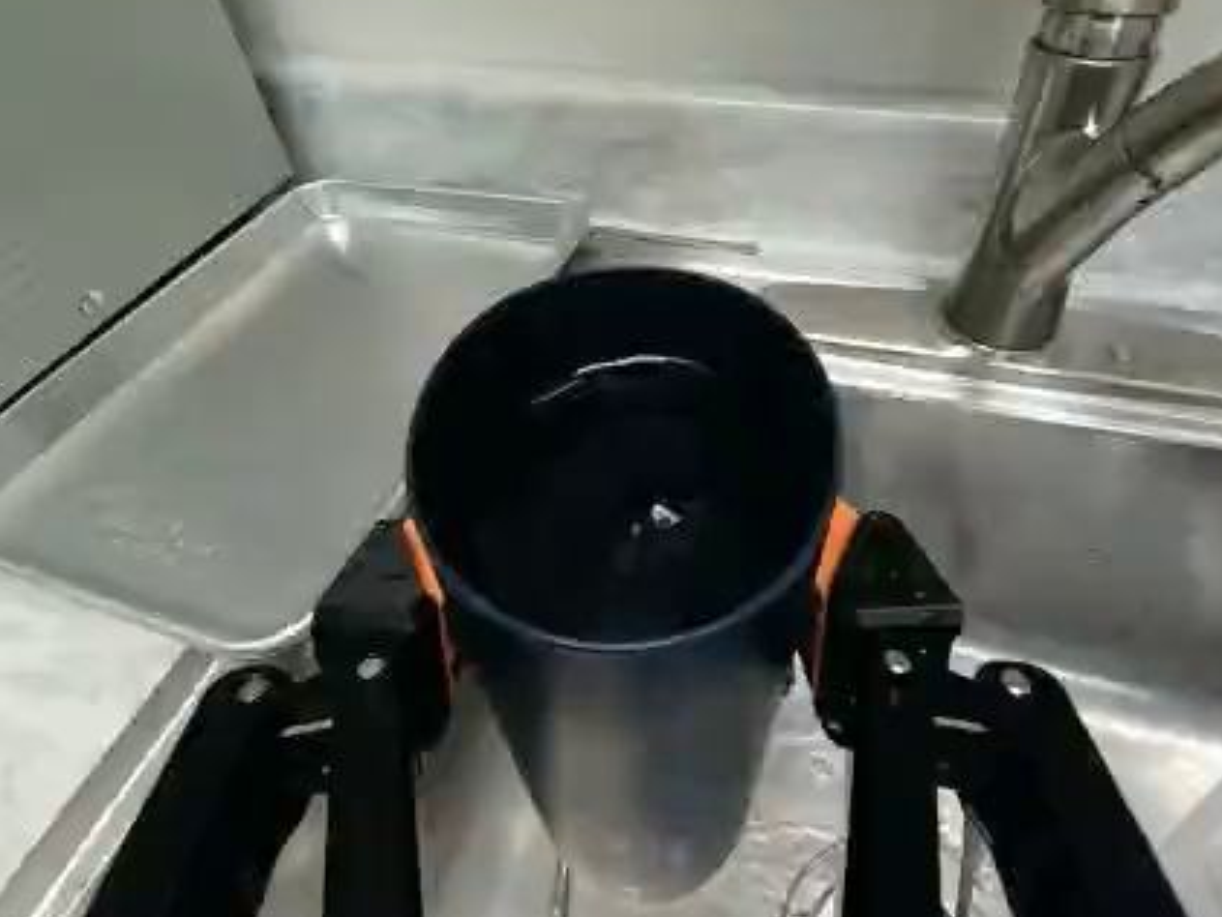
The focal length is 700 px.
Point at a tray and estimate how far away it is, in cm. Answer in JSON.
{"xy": [198, 465], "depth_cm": 35.6}
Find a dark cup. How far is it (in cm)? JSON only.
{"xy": [622, 442], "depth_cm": 16.2}
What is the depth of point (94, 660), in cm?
27.4
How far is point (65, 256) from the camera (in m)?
0.365
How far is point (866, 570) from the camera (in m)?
0.126
